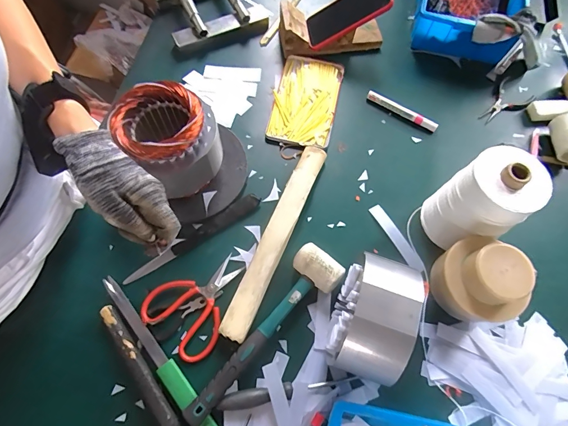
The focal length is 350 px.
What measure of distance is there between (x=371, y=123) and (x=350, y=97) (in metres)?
0.07

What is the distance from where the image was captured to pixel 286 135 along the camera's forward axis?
2.065 feet

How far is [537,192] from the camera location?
1.398 ft

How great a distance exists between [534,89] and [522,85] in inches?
1.03

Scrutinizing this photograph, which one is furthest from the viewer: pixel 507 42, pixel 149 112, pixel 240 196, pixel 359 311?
pixel 507 42

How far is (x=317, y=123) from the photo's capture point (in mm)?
638

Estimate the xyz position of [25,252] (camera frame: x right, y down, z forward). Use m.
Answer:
(-0.320, 0.049, 0.431)

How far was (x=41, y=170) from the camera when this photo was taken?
0.36m

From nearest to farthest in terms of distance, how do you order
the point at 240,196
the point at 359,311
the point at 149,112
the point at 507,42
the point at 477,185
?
the point at 359,311 → the point at 477,185 → the point at 149,112 → the point at 240,196 → the point at 507,42

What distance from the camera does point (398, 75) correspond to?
68.7cm

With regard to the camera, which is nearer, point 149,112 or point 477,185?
point 477,185

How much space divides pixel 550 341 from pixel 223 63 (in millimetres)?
722

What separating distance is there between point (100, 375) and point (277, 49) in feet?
2.15

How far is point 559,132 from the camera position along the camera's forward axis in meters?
0.62

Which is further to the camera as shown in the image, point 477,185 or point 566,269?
point 566,269

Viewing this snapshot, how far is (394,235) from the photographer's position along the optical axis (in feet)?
1.87

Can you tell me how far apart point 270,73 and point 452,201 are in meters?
0.41

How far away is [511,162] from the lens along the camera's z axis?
1.448 feet

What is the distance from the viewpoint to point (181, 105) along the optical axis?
0.51 m

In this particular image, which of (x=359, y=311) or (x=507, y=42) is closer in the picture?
(x=359, y=311)

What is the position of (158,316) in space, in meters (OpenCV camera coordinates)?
(-0.180, 0.147, 0.501)

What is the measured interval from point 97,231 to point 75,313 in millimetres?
126

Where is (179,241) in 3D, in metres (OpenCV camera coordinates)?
(-0.165, 0.044, 0.552)
